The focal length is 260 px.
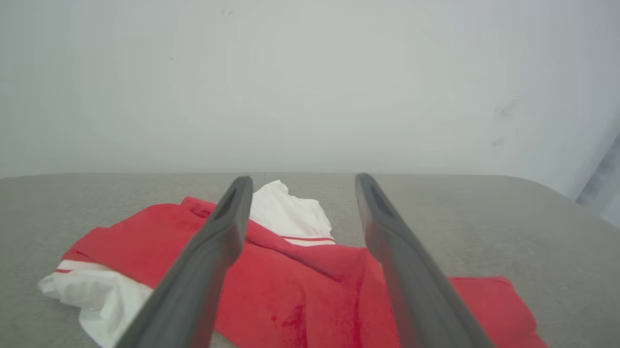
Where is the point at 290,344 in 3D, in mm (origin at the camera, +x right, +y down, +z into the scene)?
(-14, 124, 191)

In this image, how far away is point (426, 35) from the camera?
0.558 metres

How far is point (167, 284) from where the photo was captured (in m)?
0.063

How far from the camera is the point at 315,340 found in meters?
0.187

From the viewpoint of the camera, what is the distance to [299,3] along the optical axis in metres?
0.490

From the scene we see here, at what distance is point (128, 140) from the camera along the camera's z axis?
55.9 cm

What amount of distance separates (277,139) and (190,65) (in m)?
0.234

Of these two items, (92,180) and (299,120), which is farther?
(299,120)

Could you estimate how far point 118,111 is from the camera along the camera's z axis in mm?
529

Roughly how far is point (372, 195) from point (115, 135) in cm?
64.0

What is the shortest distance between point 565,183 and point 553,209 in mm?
644

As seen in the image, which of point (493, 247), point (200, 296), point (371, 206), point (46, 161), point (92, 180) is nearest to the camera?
point (200, 296)

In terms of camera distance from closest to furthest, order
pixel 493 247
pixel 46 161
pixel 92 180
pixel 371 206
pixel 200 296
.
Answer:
pixel 200 296 < pixel 371 206 < pixel 493 247 < pixel 92 180 < pixel 46 161

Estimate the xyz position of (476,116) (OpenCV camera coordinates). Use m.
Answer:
(0.452, -0.155, 0.678)

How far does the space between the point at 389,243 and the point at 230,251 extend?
0.156 feet

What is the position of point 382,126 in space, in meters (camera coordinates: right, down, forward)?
(0.182, -0.120, 0.644)

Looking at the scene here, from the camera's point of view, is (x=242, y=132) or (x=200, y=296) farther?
(x=242, y=132)

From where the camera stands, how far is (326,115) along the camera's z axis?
60.5cm

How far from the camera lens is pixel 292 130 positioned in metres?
0.609

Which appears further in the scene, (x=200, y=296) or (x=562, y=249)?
(x=562, y=249)

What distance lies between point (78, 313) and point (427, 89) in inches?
27.86

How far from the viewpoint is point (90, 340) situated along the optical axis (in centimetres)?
19.5

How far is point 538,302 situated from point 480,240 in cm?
9.2
